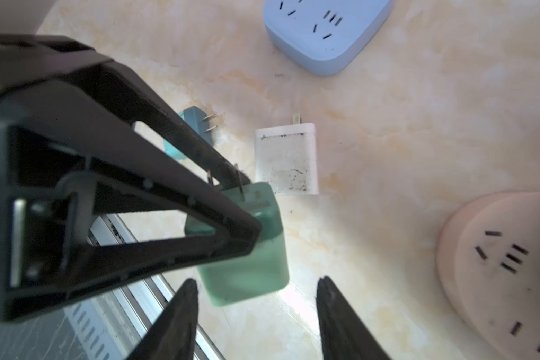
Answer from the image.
Which way and how far, on each of its three axes, should the hand travel to reach the teal plug at pixel (193, 115)? A rough figure will do. Left by 7 cm, up by 2 cm, forward by 17 cm.
Tell me if the round pink power strip at pixel (514, 277) is further right than the fingers. Return a boolean. True
How far should the end effector advance along its axis to be level with the round pink power strip at pixel (514, 277)? A rough figure will do. Approximately 4 cm.
